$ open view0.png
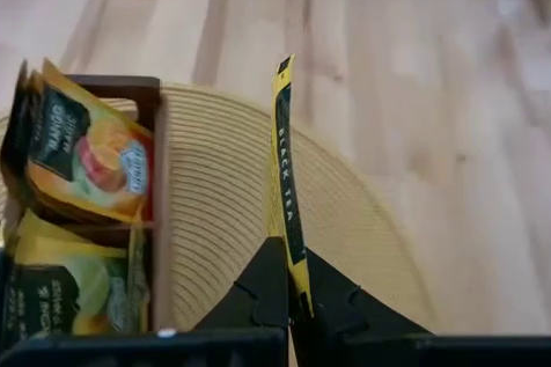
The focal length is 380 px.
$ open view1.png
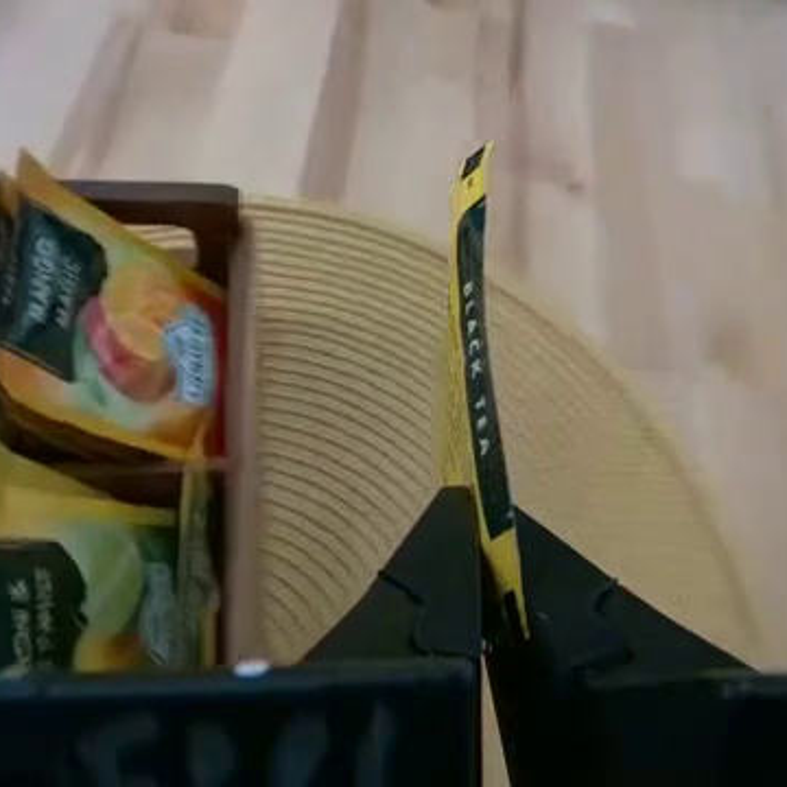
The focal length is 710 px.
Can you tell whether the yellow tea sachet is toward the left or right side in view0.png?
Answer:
Left
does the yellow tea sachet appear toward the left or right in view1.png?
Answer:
Left
